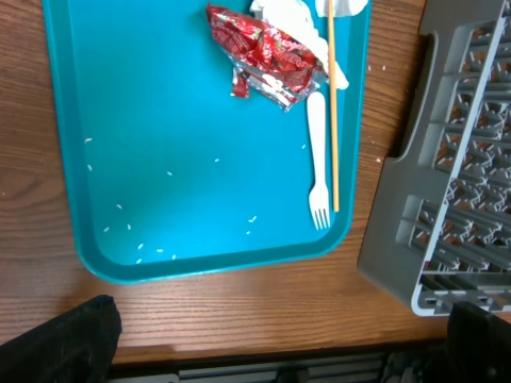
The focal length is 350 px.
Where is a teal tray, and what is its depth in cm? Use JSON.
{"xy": [163, 227], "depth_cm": 35.9}
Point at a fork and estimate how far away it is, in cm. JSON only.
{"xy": [319, 206], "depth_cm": 41.8}
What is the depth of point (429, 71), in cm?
39.4
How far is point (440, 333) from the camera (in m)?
0.583
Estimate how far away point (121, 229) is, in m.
0.345
